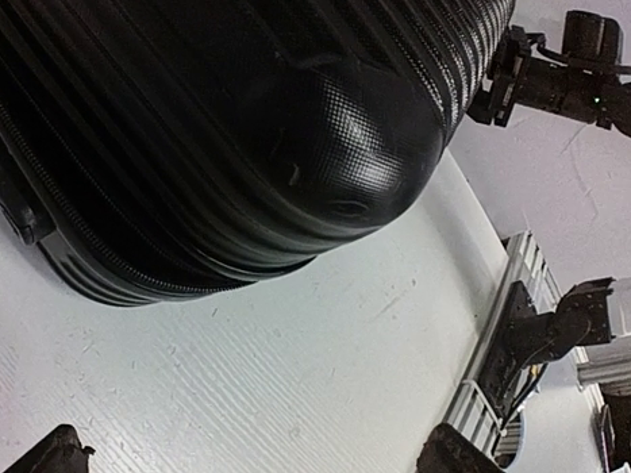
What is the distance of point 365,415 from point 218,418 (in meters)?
0.14

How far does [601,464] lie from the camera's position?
0.75 meters

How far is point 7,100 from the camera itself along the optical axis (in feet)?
0.46

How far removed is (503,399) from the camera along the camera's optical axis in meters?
0.50

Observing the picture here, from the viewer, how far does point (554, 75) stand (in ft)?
1.41

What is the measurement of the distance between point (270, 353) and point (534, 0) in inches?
20.03

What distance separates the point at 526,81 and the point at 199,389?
0.43 m

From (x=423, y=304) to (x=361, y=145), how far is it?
38.0cm

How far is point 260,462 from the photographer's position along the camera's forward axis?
0.30 metres

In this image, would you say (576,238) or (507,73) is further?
(576,238)

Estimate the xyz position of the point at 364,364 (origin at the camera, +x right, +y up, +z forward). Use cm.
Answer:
(4.4, -11.2, 39.8)

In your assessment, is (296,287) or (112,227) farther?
(296,287)

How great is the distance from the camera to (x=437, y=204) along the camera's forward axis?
21.86 inches

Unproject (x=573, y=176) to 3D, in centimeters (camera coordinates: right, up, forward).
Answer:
(36.6, 8.0, 58.2)

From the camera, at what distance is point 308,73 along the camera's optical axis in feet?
0.40

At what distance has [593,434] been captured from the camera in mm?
735

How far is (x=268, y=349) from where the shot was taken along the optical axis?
0.34 metres

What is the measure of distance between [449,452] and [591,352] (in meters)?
0.81

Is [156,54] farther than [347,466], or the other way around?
[347,466]

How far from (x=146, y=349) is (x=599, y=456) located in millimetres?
908

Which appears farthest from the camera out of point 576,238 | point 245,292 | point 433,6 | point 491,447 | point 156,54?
point 576,238

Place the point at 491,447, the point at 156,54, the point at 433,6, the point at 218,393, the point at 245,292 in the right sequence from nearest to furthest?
the point at 156,54 < the point at 433,6 < the point at 218,393 < the point at 245,292 < the point at 491,447

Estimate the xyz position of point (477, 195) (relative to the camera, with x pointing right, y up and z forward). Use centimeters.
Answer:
(24.8, 6.0, 67.6)
